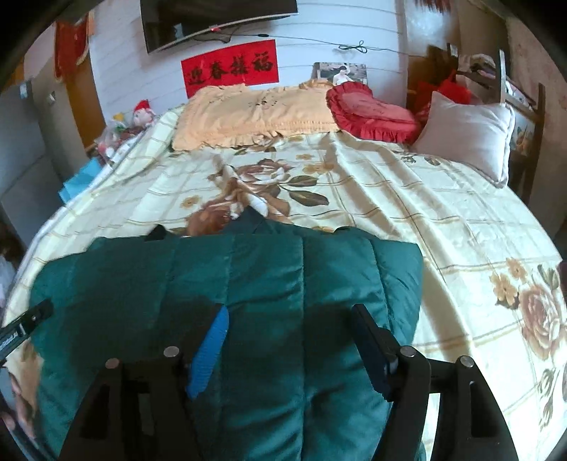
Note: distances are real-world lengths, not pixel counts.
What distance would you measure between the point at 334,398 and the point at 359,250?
10.5cm

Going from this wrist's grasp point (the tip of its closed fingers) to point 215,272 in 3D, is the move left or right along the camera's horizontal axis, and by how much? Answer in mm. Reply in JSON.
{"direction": "left", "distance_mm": 52}

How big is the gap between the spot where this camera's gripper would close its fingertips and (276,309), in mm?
9

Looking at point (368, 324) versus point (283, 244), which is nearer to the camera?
point (368, 324)

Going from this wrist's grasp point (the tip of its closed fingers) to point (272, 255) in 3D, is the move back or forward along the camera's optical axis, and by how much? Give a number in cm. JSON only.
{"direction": "forward", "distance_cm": 3.1}

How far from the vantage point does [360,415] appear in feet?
0.30

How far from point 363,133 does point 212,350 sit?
774 millimetres

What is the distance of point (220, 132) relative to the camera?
2.347 ft

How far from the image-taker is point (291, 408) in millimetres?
97

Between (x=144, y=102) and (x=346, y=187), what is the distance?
1.21 m

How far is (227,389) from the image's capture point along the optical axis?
10.5 cm

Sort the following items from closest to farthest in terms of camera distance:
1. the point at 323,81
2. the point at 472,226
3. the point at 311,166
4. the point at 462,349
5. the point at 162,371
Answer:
the point at 162,371 < the point at 462,349 < the point at 472,226 < the point at 311,166 < the point at 323,81

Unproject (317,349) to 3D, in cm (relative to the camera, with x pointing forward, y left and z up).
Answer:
(11.7, -1.9, -5.6)

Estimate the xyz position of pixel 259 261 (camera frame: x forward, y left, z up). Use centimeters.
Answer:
(15.7, 1.9, -0.7)

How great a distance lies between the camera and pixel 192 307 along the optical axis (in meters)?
0.14

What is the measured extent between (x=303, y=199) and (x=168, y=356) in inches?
11.75

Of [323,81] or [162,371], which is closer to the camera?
[162,371]

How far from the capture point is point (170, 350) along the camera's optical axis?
0.07 meters

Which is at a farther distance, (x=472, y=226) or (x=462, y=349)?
(x=472, y=226)

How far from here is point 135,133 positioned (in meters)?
0.76

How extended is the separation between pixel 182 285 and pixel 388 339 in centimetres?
14.3

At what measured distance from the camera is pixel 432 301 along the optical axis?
18.5cm

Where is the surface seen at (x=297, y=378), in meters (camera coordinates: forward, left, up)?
(0.107, -0.007, -0.071)

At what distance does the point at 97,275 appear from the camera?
0.574 feet

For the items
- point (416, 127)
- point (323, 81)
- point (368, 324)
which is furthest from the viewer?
point (323, 81)

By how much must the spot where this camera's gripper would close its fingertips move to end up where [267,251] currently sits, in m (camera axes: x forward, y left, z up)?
(0.033, 0.014, 0.037)

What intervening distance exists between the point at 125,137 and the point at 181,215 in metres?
0.86
